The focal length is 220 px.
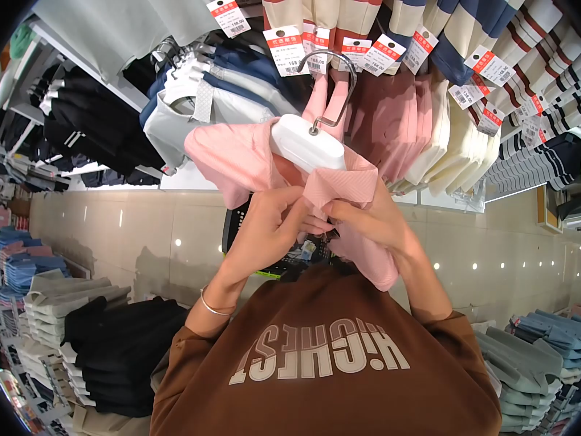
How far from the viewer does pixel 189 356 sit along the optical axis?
0.779ft

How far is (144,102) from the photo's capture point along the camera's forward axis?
1.792 ft

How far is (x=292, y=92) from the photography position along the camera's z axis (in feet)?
2.017

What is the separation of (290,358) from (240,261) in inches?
4.61

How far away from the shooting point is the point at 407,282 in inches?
10.96

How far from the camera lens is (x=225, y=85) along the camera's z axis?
0.475 metres

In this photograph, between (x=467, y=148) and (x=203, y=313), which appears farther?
(x=467, y=148)

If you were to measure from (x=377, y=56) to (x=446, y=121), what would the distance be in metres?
0.292

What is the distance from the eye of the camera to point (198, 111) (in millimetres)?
489

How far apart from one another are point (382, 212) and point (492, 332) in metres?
1.444

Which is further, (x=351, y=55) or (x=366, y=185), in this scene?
(x=351, y=55)

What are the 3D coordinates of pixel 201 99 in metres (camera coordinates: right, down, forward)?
(-0.216, -0.288, 0.452)

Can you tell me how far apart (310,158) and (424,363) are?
26.8 cm

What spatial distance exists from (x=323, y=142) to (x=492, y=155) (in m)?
0.599

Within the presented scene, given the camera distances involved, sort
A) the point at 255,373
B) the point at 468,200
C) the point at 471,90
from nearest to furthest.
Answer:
the point at 255,373, the point at 471,90, the point at 468,200

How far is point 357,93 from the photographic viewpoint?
2.560 ft

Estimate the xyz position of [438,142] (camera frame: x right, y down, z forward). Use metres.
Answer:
(0.370, -0.194, 0.445)

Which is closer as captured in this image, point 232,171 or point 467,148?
point 232,171

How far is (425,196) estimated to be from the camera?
1.256 meters

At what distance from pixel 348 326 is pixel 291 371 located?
0.090 meters

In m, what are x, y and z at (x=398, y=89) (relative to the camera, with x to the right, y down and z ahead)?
(0.269, -0.327, 0.444)

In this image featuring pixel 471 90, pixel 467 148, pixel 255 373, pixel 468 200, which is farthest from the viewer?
pixel 468 200

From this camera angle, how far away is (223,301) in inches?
10.74
